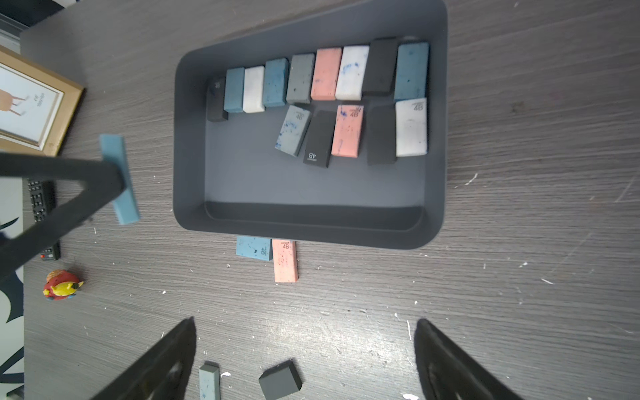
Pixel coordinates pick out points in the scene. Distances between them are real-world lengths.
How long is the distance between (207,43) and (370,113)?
0.235 m

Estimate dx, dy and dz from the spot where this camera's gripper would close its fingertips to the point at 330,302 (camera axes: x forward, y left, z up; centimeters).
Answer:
(13.6, -2.1, -4.7)

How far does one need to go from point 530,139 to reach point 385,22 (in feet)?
0.480

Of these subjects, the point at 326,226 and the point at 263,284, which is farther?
the point at 263,284

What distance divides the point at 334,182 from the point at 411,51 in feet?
0.417

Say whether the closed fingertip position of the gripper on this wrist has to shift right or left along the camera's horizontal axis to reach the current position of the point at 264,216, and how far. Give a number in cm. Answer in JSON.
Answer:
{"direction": "left", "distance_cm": 5.3}

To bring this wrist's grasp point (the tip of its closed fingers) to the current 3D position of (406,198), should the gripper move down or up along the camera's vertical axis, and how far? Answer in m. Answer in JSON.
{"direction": "up", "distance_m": 0.053}

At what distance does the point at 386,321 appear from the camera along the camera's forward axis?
213 millimetres

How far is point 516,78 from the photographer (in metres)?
0.180

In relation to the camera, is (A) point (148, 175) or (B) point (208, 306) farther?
(A) point (148, 175)

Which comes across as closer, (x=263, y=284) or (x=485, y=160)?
(x=485, y=160)

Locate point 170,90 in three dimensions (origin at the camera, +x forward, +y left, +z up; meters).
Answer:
(0.310, 0.192, 0.142)

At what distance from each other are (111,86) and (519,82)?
1.706 feet

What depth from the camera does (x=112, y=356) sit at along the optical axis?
352mm

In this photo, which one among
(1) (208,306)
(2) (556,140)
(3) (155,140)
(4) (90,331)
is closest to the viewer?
(2) (556,140)

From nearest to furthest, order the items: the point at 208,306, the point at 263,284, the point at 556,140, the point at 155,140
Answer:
the point at 556,140
the point at 263,284
the point at 208,306
the point at 155,140

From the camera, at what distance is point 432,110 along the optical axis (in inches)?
7.37

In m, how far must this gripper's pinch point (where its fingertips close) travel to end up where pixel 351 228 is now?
0.136

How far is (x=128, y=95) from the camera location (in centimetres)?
34.1

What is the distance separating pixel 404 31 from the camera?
194 mm

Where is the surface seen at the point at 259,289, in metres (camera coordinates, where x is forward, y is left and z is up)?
(0.261, 0.058, -0.096)

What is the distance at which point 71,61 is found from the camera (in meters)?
0.391

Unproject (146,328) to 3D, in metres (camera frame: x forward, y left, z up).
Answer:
(0.326, 0.237, -0.173)

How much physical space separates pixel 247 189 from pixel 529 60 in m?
0.278

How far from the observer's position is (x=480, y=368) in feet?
0.212

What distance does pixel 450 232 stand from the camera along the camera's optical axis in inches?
7.69

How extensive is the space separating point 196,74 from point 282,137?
13.0 centimetres
